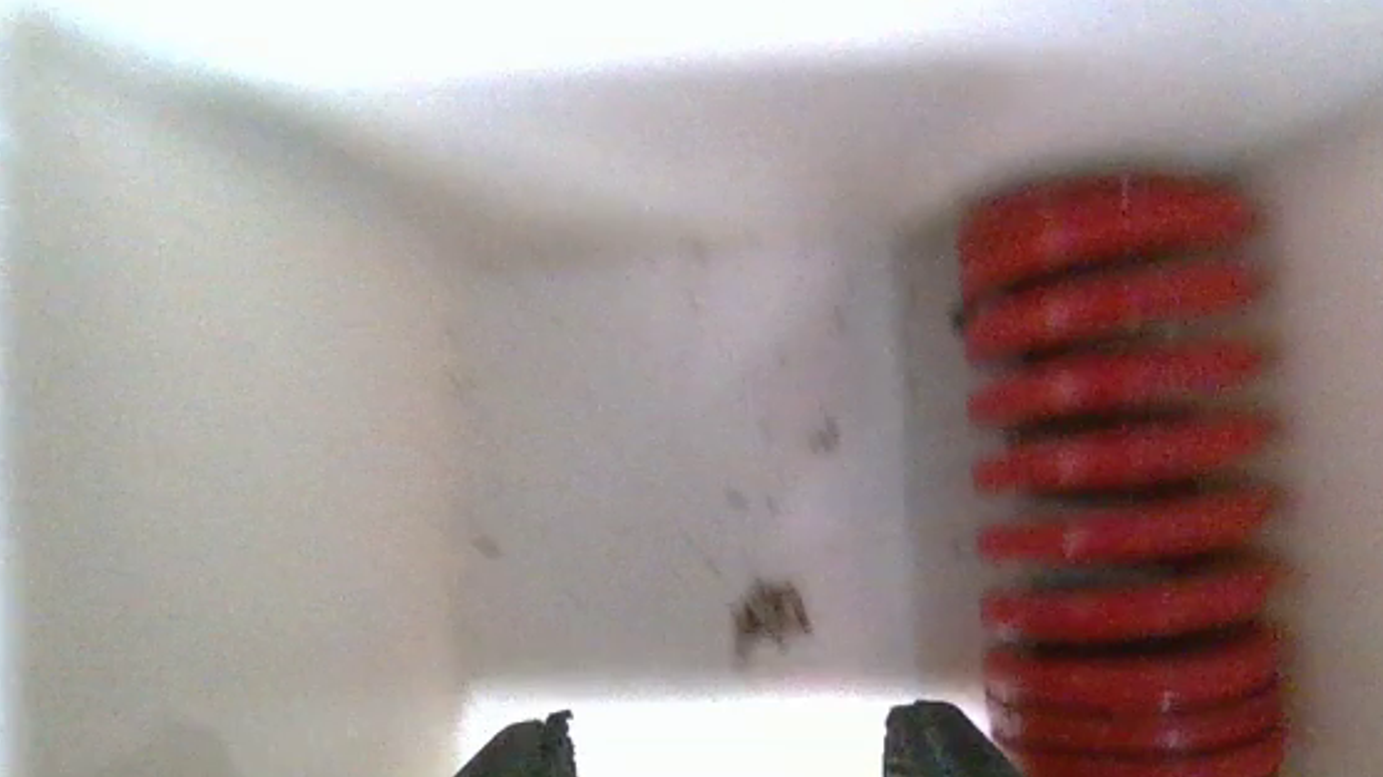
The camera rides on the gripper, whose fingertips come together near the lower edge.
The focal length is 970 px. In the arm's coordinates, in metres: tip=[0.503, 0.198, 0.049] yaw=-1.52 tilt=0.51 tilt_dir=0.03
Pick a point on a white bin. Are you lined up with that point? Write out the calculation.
White bin: at (212, 537)
Where the gripper would land: (707, 703)
Error right in the image ≈ -0.039 m
Error up in the image ≈ 0.023 m
Image right, in the arm's axes = (cos(yaw), sin(yaw)) = (cos(-1.52), sin(-1.52)) = (0.051, -0.999)
Image up, in the arm's axes = (-sin(yaw), cos(yaw)) = (0.999, 0.051)
Move = error right × image right + error up × image up = -0.039 × (0.051, -0.999) + 0.023 × (0.999, 0.051) = (0.021, 0.040) m
New position = tip + move = (0.503, 0.198) + (0.021, 0.040) = (0.524, 0.238) m
Length of the move = √(0.021² + 0.040²) = 0.045 m
Lined up (within 0.02 m)? 0.045 ≥ 0.02, so no
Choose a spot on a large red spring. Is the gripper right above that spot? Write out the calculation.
Large red spring: at (1128, 587)
Where the gripper would land: (707, 703)
Error right in the image ≈ 0.042 m
Error up in the image ≈ 0.017 m
Image right, in the arm's axes = (cos(yaw), sin(yaw)) = (cos(-1.52), sin(-1.52)) = (0.051, -0.999)
Image up, in the arm's axes = (-sin(yaw), cos(yaw)) = (0.999, 0.051)
Move = error right × image right + error up × image up = 0.042 × (0.051, -0.999) + 0.017 × (0.999, 0.051) = (0.019, -0.041) m
New position = tip + move = (0.503, 0.198) + (0.019, -0.041) = (0.522, 0.157) m
Length of the move = √(0.019² + (-0.041)²) = 0.045 m
Lined up (within 0.02 m)? 0.045 ≥ 0.02, so no
